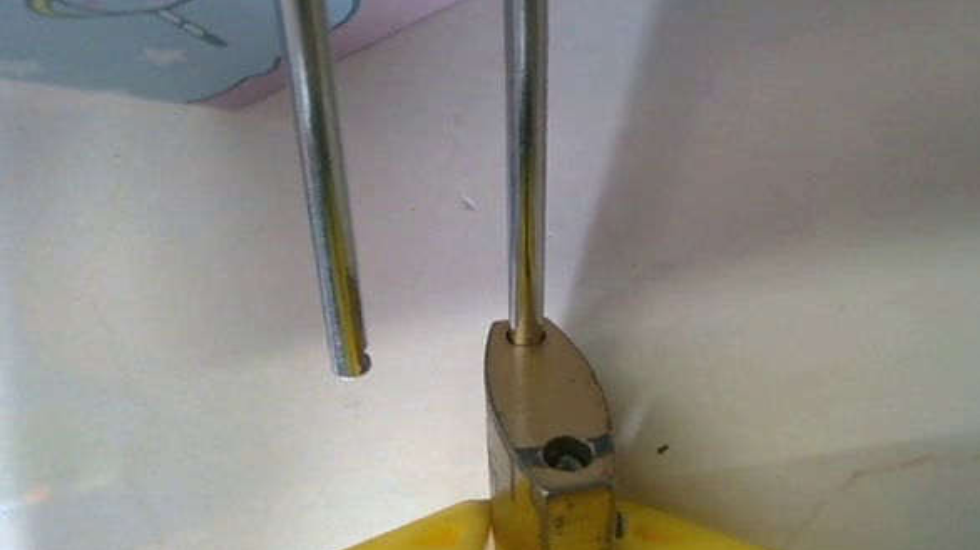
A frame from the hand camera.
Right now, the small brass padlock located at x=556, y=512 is 0.030 meters from the gripper tips.
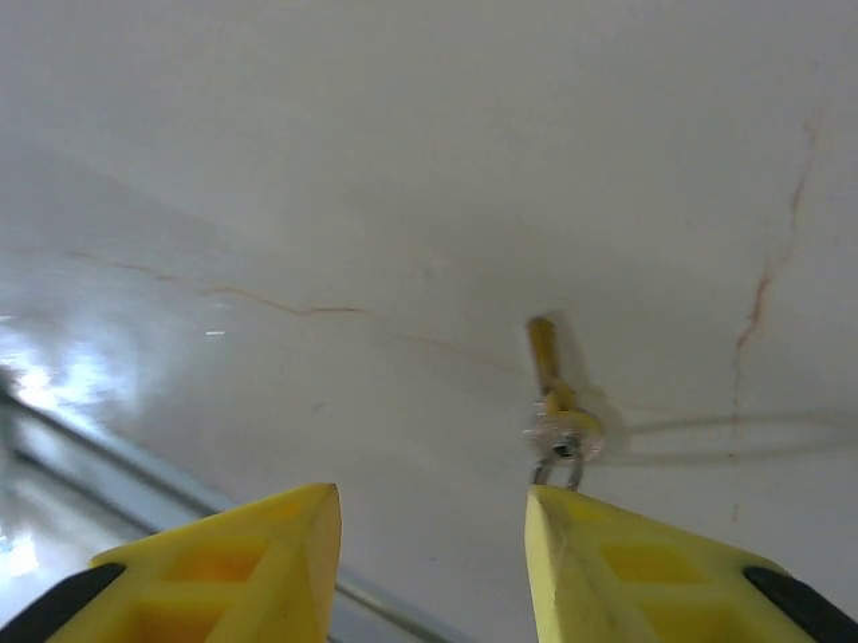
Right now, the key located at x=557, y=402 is 0.035 meters from the gripper tips.
